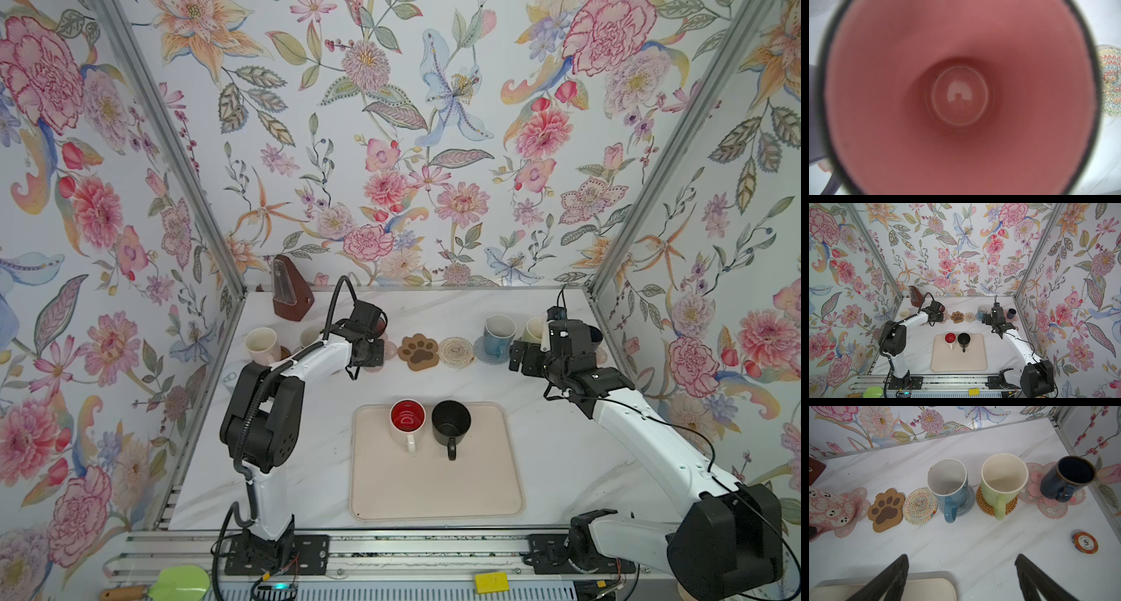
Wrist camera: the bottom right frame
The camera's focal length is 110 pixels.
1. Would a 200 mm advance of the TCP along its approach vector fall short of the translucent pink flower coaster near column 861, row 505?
yep
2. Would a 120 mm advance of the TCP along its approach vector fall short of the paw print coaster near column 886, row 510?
yep
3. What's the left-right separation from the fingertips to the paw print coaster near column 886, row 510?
left 221 mm
